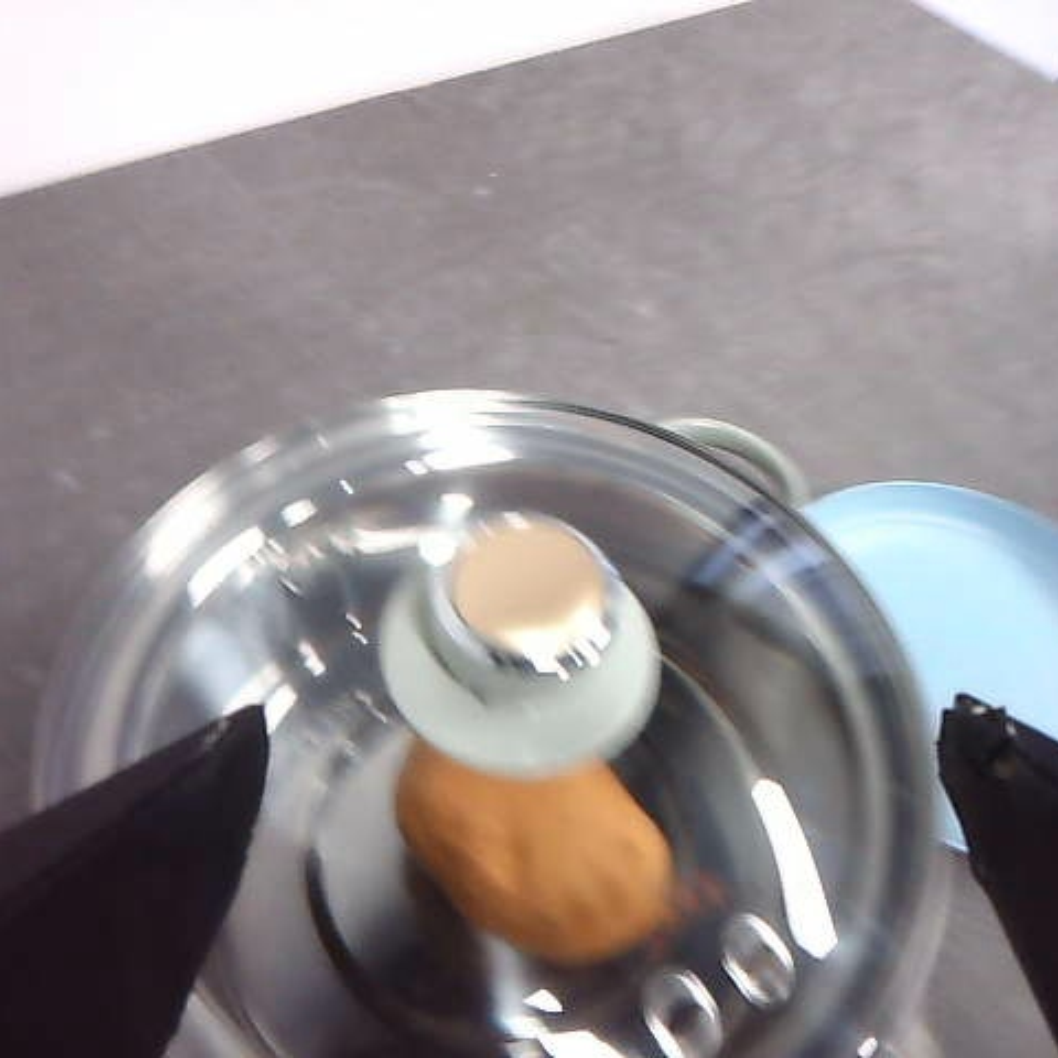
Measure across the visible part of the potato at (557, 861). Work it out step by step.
Real size ~ 8.5 cm
Endpoints: (407, 844), (674, 875)
Size in the image = sqrt((674 - 407)**2 + (875 - 844)**2) = 269 px
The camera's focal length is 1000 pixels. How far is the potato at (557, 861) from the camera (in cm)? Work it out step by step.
Depth = focal length * real size / size in the image = 1000 * 8.5 / 269 = 31.6 cm
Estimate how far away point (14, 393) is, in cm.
51.3
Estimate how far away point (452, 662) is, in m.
0.24
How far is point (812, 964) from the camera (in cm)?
26.4
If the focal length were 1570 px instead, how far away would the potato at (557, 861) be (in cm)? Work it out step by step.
Depth = focal length * real size / size in the image = 1570 * 8.5 / 269 = 49.6 cm
